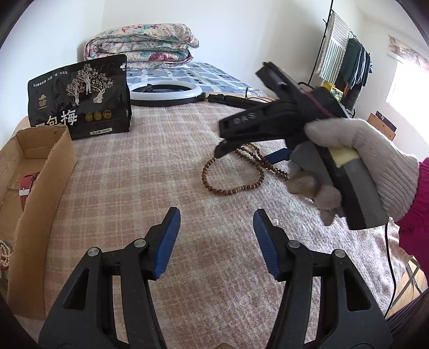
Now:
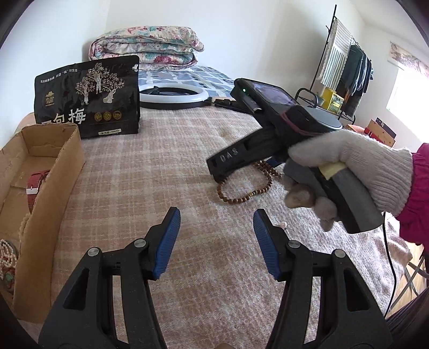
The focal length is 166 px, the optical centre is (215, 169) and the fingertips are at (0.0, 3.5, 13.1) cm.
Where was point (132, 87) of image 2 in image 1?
[121, 86]
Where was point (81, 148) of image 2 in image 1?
[73, 149]
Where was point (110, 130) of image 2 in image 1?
[101, 129]
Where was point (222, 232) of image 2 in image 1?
[208, 230]
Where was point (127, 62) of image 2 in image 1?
[115, 61]
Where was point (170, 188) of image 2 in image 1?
[157, 185]
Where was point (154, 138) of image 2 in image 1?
[144, 136]
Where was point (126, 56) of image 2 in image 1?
[117, 55]
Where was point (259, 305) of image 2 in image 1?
[247, 307]
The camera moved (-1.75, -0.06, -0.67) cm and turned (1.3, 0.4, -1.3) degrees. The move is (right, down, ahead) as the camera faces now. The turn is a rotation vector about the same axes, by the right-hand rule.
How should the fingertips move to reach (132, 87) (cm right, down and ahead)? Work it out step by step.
Match in image 1: (121, 86)
Lens distortion: too large to triangulate
Estimated depth ~ 23.0 cm
Right of the camera ~ -13.9 cm
Down from the camera ~ -13.7 cm
From the fingertips = (right, down, depth) - fingertips = (-13.9, -13.7, 23.0) - (0.0, 3.5, 13.1) = (-13.9, -17.2, 9.9) cm
Between the fingers? no
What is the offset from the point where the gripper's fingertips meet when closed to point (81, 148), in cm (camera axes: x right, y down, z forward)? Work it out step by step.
Match in image 1: (73, 149)
Lens distortion: too large to triangulate
Estimated depth ~ 18.4 cm
Right of the camera ~ -19.6 cm
Down from the camera ~ -3.0 cm
From the fingertips = (right, down, depth) - fingertips = (-19.6, -3.0, 18.4) - (0.0, 3.5, 13.1) = (-19.6, -6.5, 5.3) cm
Between the fingers? no
